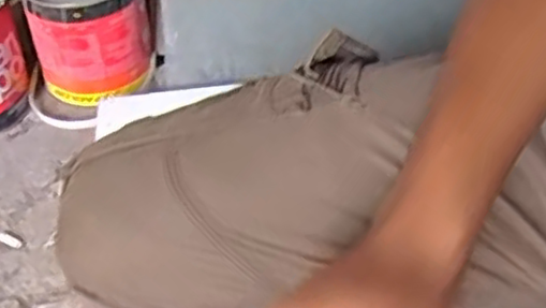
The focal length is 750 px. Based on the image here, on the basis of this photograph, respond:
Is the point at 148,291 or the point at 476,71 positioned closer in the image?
the point at 476,71

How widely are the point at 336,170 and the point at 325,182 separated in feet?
0.034

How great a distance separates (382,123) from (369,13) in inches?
21.34

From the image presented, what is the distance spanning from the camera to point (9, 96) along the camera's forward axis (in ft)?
2.977

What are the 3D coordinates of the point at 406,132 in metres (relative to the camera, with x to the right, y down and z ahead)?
(0.082, -0.013, 0.468)

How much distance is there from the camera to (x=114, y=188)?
475 mm

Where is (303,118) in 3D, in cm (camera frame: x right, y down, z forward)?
(1.9, -2.2, 47.1)

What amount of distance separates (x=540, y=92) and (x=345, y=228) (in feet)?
0.437

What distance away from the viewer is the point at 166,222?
0.461 meters

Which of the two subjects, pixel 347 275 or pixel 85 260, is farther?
pixel 85 260

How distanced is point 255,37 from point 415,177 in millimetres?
615

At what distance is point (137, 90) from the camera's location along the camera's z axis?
952 mm

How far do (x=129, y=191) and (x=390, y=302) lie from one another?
203 millimetres

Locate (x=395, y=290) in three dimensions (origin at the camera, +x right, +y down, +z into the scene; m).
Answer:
(0.053, 0.060, 0.335)

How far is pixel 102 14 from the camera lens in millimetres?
881

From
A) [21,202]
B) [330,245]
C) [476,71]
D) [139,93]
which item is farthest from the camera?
[139,93]

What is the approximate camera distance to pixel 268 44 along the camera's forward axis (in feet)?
3.159

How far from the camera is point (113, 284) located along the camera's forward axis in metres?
0.473

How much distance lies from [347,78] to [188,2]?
1.693ft

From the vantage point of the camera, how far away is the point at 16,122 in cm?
93.1

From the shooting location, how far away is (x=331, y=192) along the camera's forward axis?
0.454m

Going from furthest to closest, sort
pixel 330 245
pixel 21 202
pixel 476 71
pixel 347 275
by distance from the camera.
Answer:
pixel 21 202
pixel 330 245
pixel 476 71
pixel 347 275

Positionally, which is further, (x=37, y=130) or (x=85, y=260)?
(x=37, y=130)
